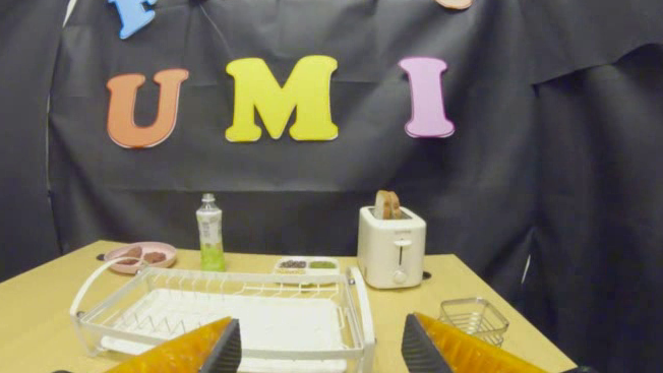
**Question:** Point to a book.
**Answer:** I don't see the book anywhere in the frame.

**Question:** How far off is the white toaster from whoever took this picture? Roughly is fine.
**Answer:** 649 mm or so.

**Question:** Tell me: the green-liquid bottle or the point at 181,310, which is nearer the camera?
**Answer:** That would be the point at 181,310.

